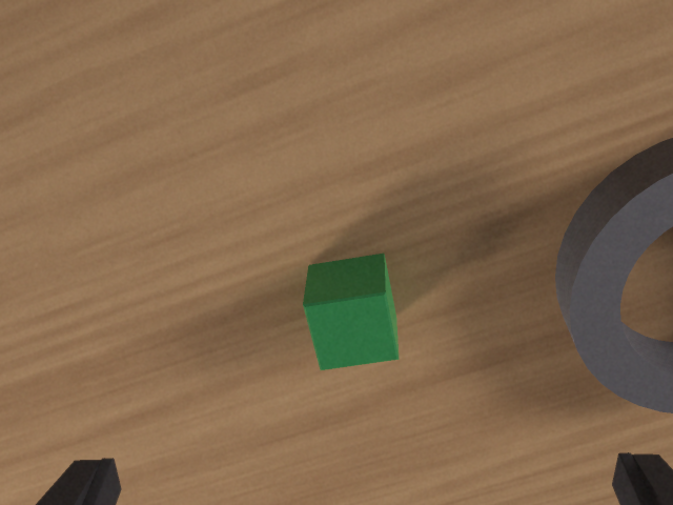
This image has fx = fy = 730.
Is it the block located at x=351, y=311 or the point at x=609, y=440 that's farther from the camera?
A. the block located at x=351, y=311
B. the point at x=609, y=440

B

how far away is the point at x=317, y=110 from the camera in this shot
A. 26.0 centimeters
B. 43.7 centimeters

A

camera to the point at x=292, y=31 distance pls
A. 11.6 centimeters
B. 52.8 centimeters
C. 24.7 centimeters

C

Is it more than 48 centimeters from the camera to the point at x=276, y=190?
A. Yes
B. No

B

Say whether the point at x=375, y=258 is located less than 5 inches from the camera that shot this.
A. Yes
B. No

B

